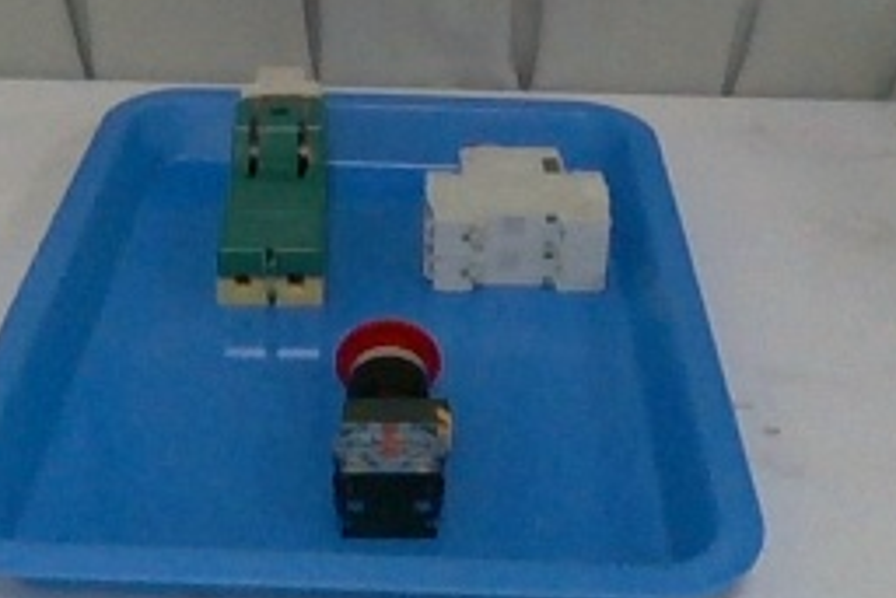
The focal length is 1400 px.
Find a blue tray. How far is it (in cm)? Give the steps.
Location: (82, 410)
Edges: (0, 335), (720, 361)
Size in the image = sqrt((720 - 0)^2 + (361 - 335)^2) = 720 px
Physical size: about 27.0 cm
Depth = focal length * physical size / size in the image = 1400 * 27.0 / 720 = 52.5 cm
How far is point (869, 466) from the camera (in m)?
0.51
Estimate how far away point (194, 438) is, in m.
0.52
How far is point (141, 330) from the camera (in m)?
0.58
